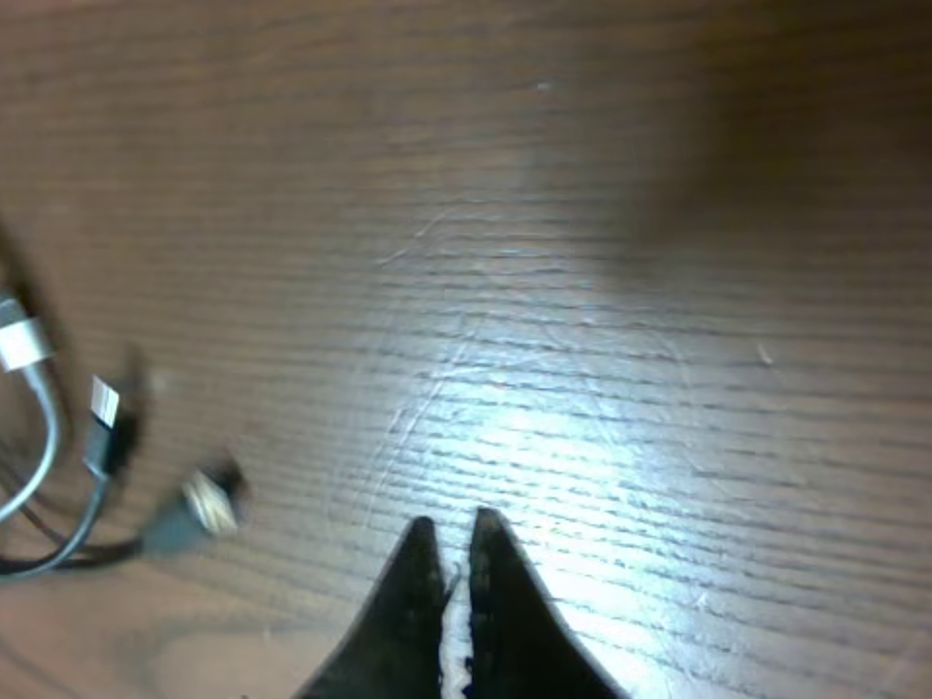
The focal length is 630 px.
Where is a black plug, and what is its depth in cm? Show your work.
Location: (200, 517)
Endpoints: (182, 485), (205, 541)
Apparent size = sqrt((205 - 182)^2 + (541 - 485)^2) = 61 px
Actual size: about 2.0 cm
Depth = focal length * actual size / apparent size = 630 * 2.0 / 61 = 20.7 cm
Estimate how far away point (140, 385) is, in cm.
19.1
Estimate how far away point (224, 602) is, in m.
0.21
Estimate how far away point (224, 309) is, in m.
0.17
